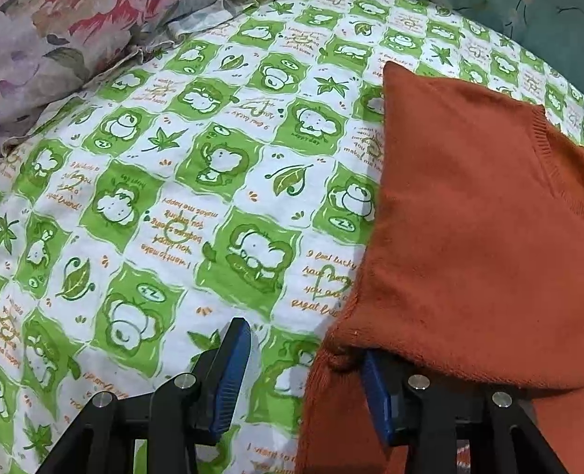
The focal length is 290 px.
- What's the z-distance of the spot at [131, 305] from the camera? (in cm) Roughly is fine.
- Estimated at 11 centimeters.
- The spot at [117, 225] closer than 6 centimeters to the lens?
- No
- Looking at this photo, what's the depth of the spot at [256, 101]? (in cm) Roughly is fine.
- Its depth is about 18 centimeters.
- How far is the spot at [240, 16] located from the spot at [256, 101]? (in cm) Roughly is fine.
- Straight line: 13 centimeters.
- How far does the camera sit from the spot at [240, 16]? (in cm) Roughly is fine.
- Approximately 21 centimeters.
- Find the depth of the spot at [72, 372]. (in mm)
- 90 millimeters from the camera.
